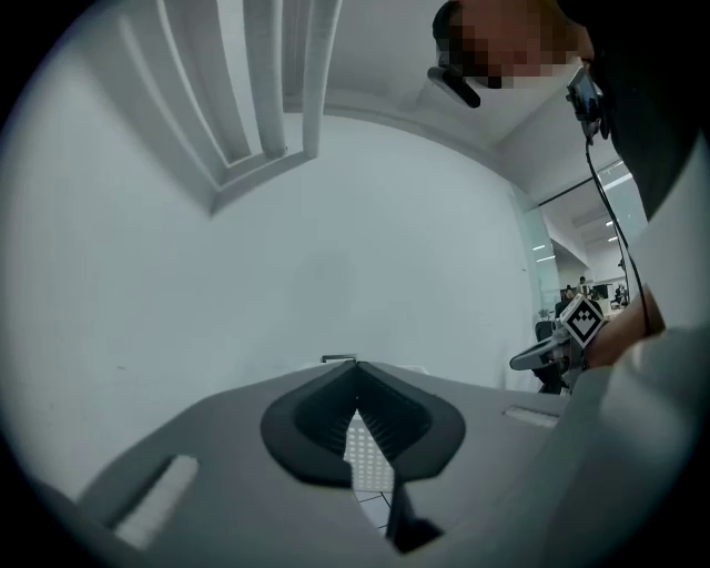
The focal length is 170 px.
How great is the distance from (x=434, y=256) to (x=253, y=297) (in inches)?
38.35

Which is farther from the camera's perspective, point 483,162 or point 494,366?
point 483,162

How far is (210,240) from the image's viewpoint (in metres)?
0.674

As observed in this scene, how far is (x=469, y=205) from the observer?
1089 millimetres

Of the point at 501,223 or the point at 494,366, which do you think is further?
the point at 501,223

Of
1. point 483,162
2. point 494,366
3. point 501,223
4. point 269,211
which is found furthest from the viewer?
point 483,162

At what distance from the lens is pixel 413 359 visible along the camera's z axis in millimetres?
790

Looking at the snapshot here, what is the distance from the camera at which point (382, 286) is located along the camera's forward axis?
81.9 centimetres

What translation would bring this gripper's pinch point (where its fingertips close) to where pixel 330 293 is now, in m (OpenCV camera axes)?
(-0.124, -0.002, 0.650)

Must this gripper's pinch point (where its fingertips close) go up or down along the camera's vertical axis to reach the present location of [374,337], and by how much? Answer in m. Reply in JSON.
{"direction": "down", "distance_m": 0.210}

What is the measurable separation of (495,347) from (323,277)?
1240 millimetres

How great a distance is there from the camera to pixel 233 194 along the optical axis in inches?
28.98

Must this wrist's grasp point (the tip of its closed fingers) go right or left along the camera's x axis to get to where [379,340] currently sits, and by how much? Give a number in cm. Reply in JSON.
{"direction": "right", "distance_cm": 11.0}

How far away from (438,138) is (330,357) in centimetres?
238.1

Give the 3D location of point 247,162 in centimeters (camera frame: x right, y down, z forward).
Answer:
(-65.0, -72.8, 78.2)

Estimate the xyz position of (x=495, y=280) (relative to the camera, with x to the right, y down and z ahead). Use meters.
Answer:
(1.028, -0.016, 1.020)

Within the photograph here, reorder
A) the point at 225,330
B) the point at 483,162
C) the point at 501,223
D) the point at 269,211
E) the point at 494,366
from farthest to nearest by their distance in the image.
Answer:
the point at 483,162, the point at 501,223, the point at 494,366, the point at 269,211, the point at 225,330

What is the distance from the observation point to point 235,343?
629 millimetres

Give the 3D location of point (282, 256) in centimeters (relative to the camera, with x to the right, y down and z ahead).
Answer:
(-34.0, -12.0, 74.1)

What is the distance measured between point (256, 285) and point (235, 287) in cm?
10.3

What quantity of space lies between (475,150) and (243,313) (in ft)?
9.081

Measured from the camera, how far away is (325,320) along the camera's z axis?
735 mm

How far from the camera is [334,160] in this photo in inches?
35.41

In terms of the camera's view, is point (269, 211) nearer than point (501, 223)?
Yes

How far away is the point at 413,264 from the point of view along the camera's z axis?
2.885 feet

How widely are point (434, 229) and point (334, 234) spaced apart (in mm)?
618

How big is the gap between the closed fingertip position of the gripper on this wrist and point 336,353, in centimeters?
67.2
